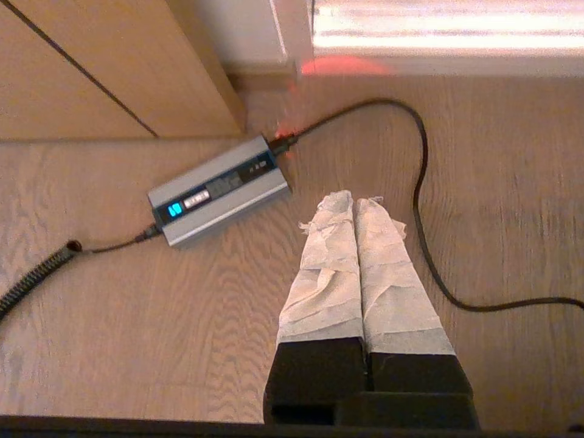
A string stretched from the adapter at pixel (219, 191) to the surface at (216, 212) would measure 3.7 centimeters.
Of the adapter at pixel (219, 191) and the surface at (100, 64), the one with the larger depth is the adapter at pixel (219, 191).
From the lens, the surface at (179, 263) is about 72.4 centimeters away.
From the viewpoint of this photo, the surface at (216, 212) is 67.9 centimeters away.
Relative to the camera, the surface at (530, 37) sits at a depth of 65.7 centimeters.
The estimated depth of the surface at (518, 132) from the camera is 70.1 centimeters.
